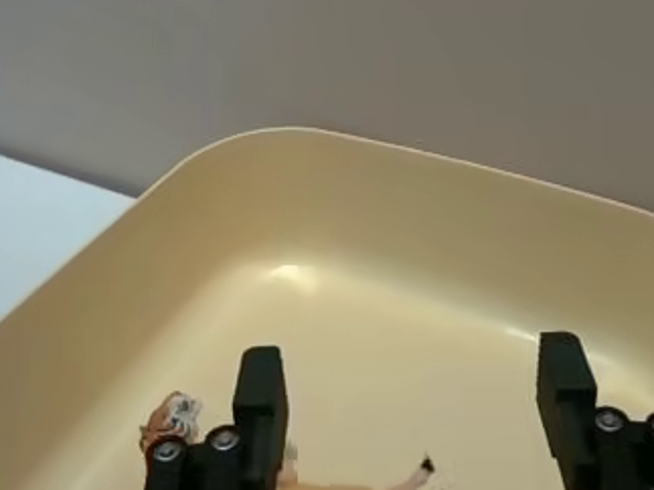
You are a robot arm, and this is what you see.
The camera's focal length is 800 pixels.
Question: Say the depth of the surface at [632, 264].
Answer: 314 mm

Question: Find the depth of the surface at [401, 448].
Answer: 336 mm

Question: Check which of the surface at [602, 100] and the surface at [478, 426] is farther from the camera.
Answer: the surface at [478, 426]

Question: What distance separates the surface at [278, 181] from the surface at [586, 288]?
Answer: 150 mm

Question: distance from camera to the surface at [586, 288]?
Answer: 335 mm

Question: The surface at [278, 181] is how far from the camera?
Answer: 383 mm

